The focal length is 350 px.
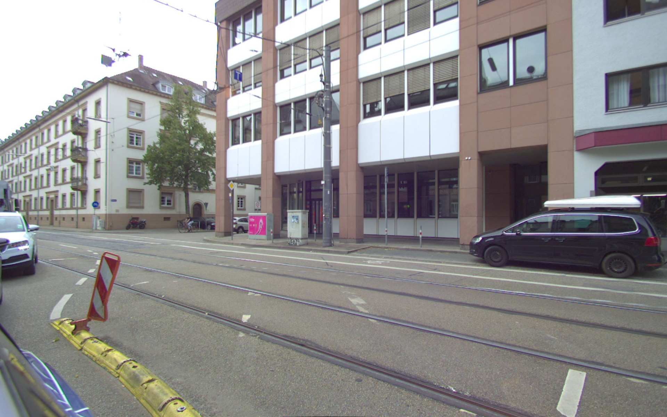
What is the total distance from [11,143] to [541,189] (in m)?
84.5

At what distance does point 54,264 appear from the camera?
34.7 feet

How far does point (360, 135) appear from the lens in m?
16.8

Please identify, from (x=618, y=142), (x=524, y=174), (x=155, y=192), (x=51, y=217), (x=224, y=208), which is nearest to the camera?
(x=618, y=142)

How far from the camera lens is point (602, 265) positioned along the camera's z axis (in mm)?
9017

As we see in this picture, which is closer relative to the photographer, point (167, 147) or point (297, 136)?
point (297, 136)

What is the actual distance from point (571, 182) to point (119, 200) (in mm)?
39000

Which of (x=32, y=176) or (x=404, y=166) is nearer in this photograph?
(x=404, y=166)

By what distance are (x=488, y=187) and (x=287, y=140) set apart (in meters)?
11.0

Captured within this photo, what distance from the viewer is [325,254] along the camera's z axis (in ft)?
48.1

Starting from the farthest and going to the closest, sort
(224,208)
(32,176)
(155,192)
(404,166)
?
1. (32,176)
2. (155,192)
3. (224,208)
4. (404,166)

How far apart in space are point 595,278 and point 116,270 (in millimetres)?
12588

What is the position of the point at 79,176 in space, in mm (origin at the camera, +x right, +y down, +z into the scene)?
(-29547, -3562, 41113)

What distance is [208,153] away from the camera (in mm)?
36350

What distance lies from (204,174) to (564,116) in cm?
3363

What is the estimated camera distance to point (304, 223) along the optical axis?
1668cm

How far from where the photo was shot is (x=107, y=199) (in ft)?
117

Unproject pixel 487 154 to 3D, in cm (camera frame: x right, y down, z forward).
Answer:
(638, -204, 1389)

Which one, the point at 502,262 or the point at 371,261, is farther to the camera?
the point at 371,261

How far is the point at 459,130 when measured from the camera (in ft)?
45.6

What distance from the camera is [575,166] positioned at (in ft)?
37.4

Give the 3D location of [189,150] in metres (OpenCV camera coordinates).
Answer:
(-13.91, -5.57, 34.80)

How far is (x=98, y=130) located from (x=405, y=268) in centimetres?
3985
